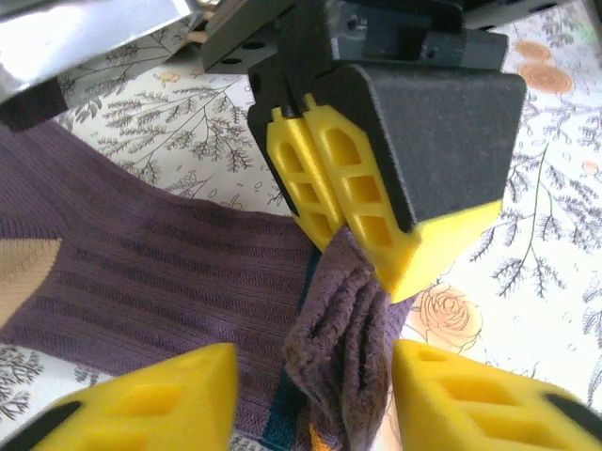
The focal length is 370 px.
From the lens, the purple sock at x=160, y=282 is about 14.3 cm away.
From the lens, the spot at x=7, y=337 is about 12.4 cm away.
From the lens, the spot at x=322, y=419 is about 9.8 cm away.
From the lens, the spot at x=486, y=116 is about 8.9 cm away.
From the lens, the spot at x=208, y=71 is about 11.8 cm away.
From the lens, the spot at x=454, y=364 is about 7.5 cm away.
